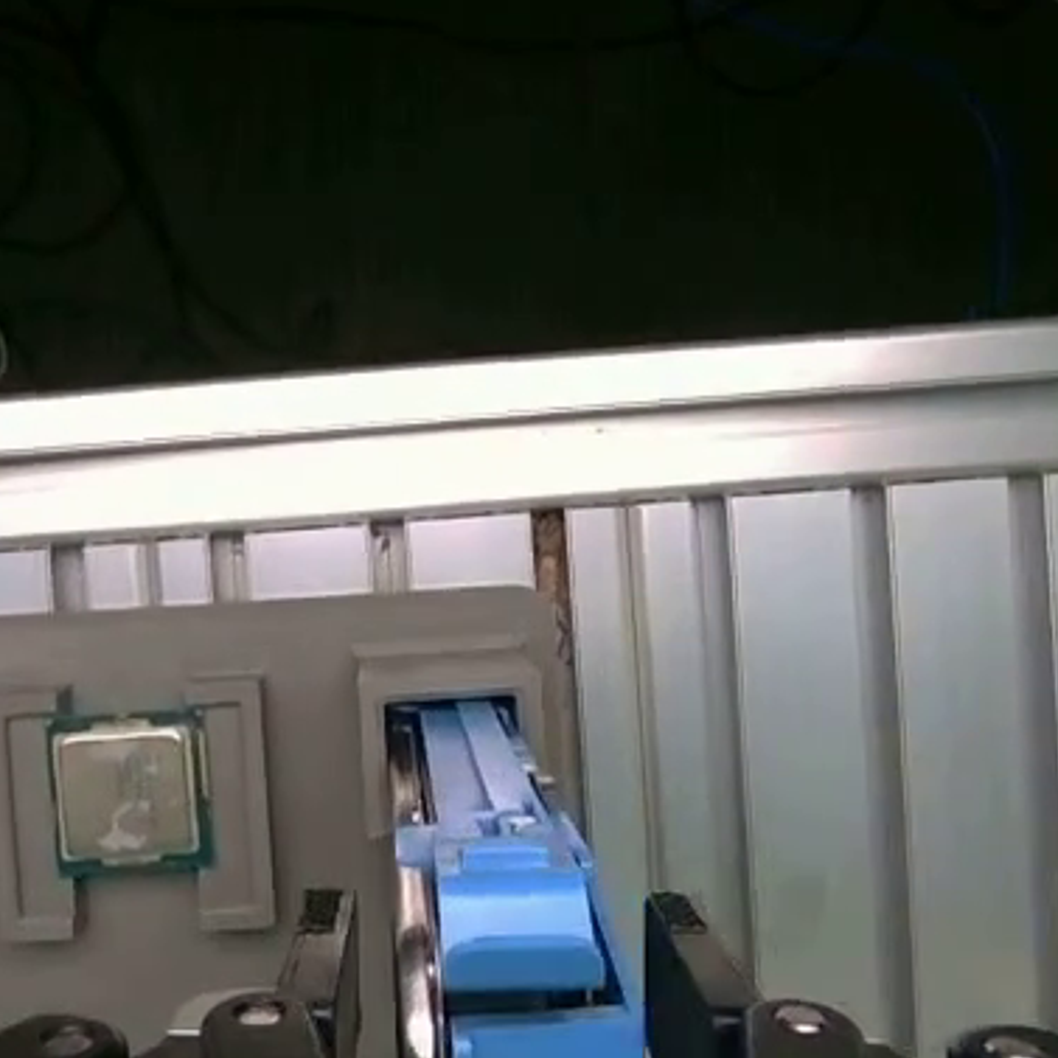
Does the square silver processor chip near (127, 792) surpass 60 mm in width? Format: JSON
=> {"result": false}
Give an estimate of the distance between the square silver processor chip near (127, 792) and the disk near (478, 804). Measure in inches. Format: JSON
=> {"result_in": 4.8}
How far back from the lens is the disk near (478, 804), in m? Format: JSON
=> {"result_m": 0.161}
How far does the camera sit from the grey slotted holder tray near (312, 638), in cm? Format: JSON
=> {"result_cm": 26.8}
